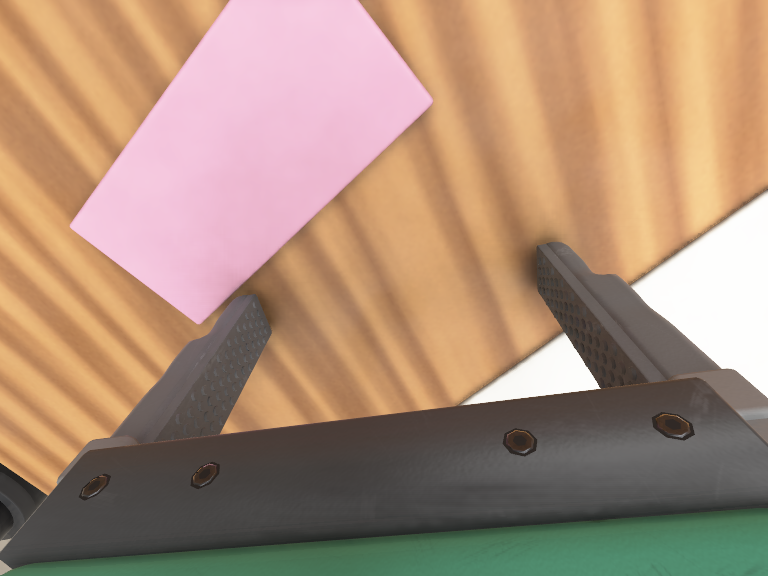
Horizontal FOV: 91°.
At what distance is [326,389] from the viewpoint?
18.2 centimetres

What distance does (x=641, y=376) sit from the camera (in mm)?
79

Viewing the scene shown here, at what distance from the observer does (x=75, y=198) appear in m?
0.141

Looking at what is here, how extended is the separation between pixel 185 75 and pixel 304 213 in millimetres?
55

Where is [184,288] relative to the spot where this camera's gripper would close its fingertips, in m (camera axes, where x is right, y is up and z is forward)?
(-0.085, 0.001, 0.002)

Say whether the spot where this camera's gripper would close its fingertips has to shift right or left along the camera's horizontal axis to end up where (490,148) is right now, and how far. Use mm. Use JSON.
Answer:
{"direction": "right", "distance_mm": 32}

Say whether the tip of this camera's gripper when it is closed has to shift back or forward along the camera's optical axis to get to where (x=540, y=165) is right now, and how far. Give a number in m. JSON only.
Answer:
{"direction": "back", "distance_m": 0.024}

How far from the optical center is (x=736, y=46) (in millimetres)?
111

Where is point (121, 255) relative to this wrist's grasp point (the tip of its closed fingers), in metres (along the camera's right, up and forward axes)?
(-0.107, 0.014, -0.004)

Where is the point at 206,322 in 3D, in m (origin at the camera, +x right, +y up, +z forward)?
(-0.078, -0.015, 0.166)

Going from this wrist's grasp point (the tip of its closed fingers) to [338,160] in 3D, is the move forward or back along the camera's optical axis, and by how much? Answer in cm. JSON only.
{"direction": "back", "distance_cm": 2.5}

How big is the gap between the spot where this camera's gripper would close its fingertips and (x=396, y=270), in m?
0.009

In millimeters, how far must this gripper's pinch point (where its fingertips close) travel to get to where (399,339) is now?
25

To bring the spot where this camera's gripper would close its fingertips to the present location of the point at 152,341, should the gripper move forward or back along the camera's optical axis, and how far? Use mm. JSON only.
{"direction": "forward", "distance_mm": 20}

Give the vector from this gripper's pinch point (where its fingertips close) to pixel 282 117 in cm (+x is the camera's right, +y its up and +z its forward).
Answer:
(-3.7, 5.6, -3.0)

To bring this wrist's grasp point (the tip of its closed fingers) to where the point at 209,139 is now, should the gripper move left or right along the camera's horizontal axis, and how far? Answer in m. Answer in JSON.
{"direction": "left", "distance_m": 0.062}

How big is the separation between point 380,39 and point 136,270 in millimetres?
125

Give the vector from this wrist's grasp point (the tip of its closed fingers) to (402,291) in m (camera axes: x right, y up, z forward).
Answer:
(0.004, 0.000, 0.002)

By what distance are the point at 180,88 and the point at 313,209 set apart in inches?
2.15

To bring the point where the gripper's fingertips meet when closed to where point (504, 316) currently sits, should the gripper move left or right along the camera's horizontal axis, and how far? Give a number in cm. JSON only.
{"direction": "right", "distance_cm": 4.6}
